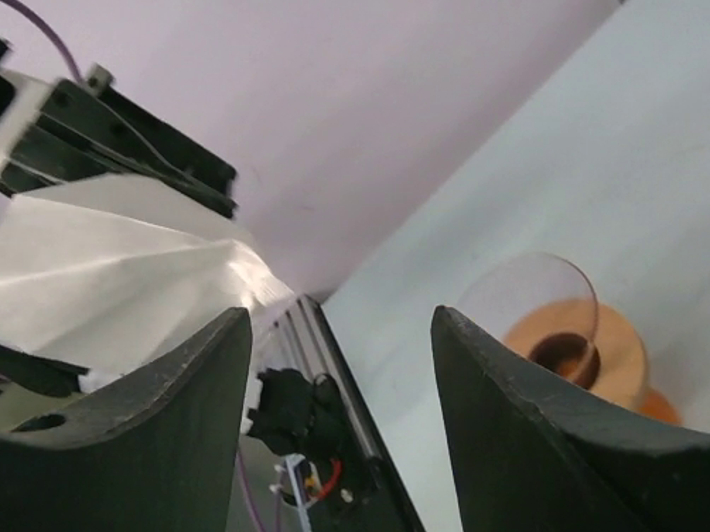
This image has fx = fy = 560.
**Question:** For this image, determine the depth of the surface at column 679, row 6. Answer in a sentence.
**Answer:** That's 0.738 m.

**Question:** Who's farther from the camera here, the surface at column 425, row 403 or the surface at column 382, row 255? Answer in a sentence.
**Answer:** The surface at column 382, row 255 is further.

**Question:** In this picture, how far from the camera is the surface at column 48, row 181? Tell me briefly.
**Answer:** Depth: 0.273 m.

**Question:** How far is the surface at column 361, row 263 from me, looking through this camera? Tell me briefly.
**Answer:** 0.972 m from the camera.

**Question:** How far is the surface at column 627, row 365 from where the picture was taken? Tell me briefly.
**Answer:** Close to 0.391 m.

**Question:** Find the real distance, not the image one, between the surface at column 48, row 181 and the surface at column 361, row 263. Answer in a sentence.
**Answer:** That's roughly 0.719 m.

